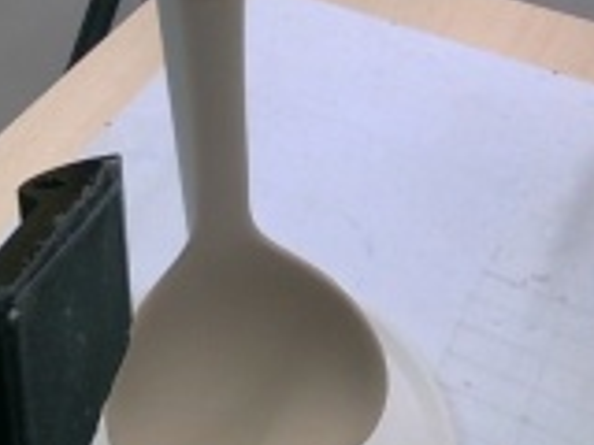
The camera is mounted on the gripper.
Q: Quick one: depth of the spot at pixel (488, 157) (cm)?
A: Roughly 52.4 cm.
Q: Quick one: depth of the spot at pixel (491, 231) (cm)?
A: Roughly 48.5 cm.
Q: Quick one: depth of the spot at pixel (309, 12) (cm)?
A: Roughly 62.4 cm.
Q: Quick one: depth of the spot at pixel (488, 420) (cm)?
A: Roughly 40.8 cm.
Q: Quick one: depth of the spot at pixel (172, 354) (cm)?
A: Roughly 23.7 cm.
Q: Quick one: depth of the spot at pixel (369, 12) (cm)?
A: Roughly 65.0 cm.
